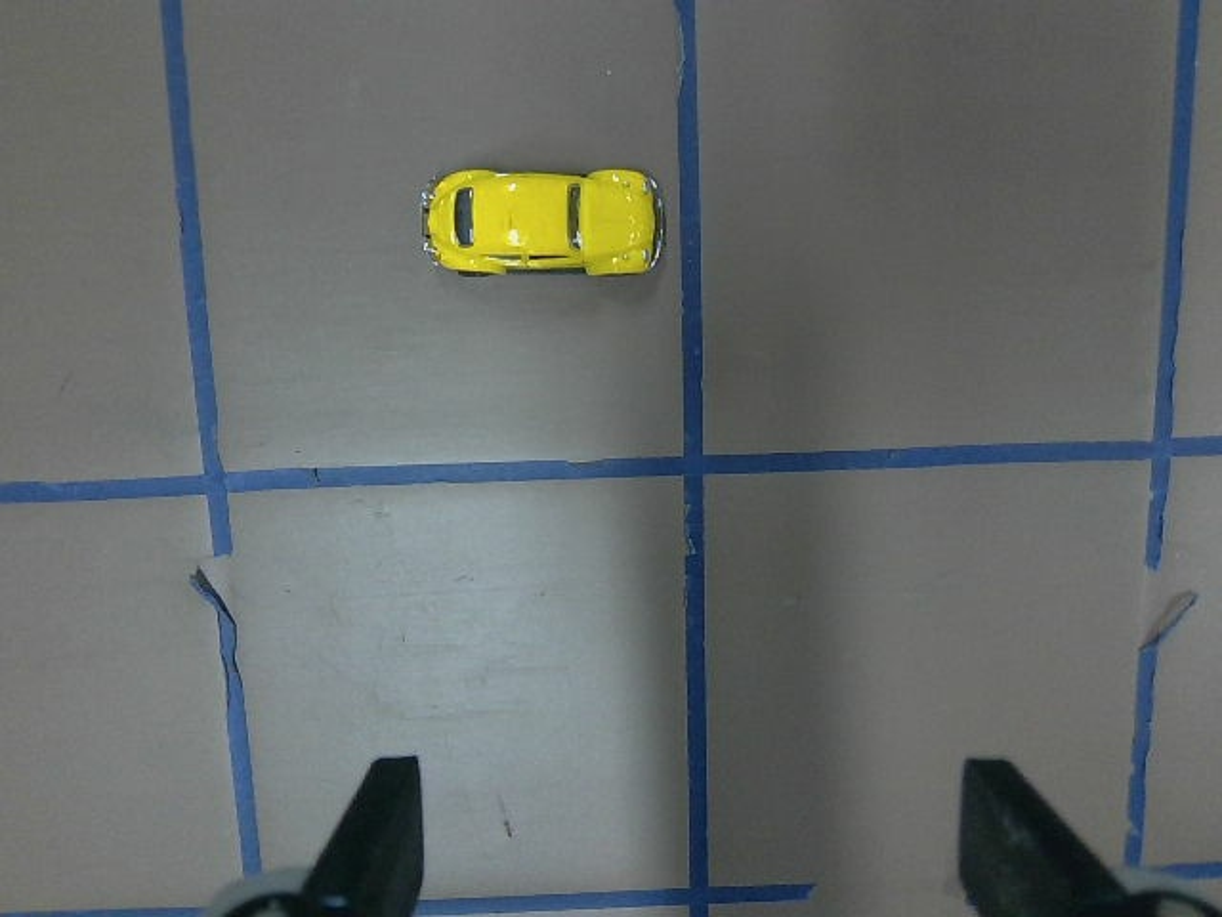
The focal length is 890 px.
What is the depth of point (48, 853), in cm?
47.3
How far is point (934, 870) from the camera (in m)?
0.487
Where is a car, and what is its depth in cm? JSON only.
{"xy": [489, 220], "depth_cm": 39.7}
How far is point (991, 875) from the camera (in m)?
0.133
